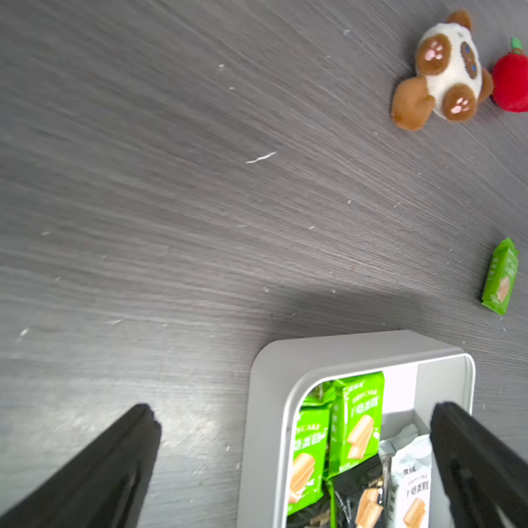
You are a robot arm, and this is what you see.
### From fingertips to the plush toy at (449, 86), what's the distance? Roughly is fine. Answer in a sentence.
The distance from the fingertips to the plush toy at (449, 86) is 29 centimetres.

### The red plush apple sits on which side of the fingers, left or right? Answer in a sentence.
To grasp the red plush apple, the jaws have to slide right.

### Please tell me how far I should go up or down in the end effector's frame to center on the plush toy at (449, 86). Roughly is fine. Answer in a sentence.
The up/down move of the end effector in its own frame that lines it up with the plush toy at (449, 86) is 10 centimetres up.

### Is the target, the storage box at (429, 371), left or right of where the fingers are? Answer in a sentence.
Measured against the claw, the storage box lies right.

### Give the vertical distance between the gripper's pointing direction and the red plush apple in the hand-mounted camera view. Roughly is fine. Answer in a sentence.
The gripper's vertical error to the red plush apple, expressed in its own frame, is 11 centimetres up.

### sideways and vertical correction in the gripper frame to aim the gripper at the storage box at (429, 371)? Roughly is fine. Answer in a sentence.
In the gripper frame, pointing the fingers straight at the storage box at (429, 371) calls for a shift of 14 centimetres right and 14 centimetres down.

